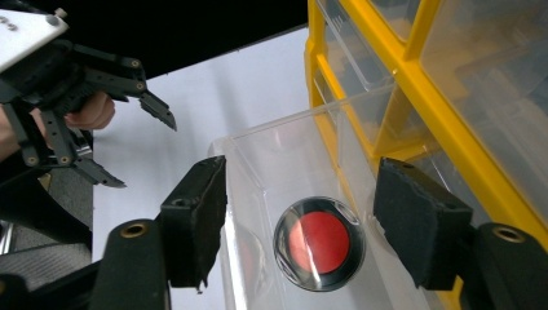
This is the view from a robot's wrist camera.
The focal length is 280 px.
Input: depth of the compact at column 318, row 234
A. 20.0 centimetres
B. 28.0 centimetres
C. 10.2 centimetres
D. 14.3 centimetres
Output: A
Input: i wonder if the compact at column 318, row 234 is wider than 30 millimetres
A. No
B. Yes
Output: B
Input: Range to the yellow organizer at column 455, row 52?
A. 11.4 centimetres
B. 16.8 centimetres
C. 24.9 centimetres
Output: A
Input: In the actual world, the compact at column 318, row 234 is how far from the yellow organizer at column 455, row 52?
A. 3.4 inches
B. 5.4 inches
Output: B
